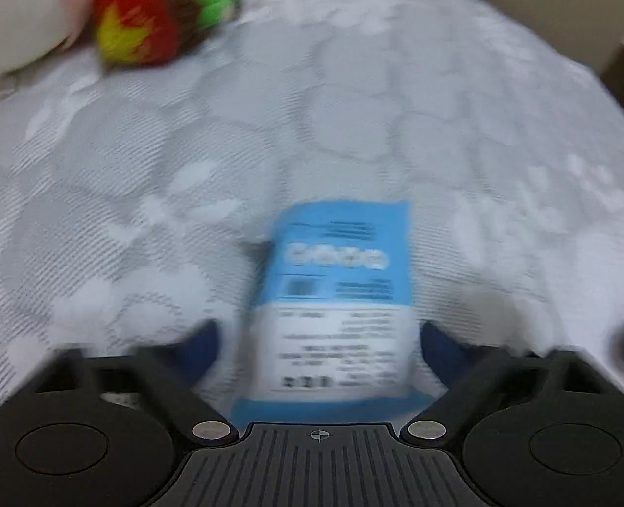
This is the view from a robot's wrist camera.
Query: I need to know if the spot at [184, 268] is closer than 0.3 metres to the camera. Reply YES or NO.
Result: YES
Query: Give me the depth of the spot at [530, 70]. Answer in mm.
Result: 408 millimetres
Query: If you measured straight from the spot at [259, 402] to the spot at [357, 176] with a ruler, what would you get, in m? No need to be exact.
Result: 0.15 metres
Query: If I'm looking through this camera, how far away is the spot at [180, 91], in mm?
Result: 219 millimetres
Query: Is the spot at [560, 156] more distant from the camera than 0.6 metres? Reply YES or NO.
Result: NO
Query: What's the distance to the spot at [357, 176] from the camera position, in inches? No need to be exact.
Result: 9 inches
